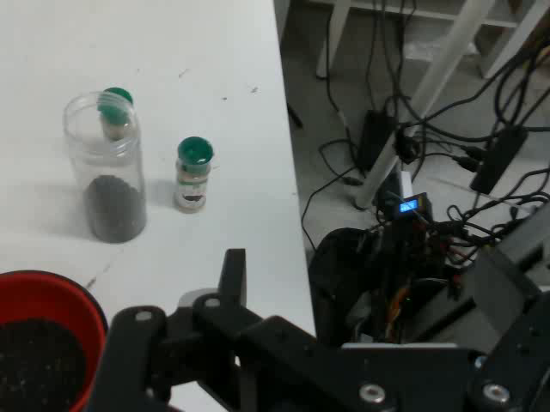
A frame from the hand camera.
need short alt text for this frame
Robot gripper at a white table beside tangled cables
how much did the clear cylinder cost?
Can't tell from the photo.
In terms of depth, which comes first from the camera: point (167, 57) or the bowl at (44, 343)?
the bowl at (44, 343)
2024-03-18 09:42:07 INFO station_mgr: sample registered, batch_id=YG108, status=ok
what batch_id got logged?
YG108
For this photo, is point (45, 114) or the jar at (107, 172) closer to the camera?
the jar at (107, 172)
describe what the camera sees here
A black gripper is over a white table holding a clear container of dark grey material, two small green-capped bottles and a red container with dark contents, with a tangle of black cables on the floor to the right.
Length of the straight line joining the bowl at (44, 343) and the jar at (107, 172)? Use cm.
18.2 cm
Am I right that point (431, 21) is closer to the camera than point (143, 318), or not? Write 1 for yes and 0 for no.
0
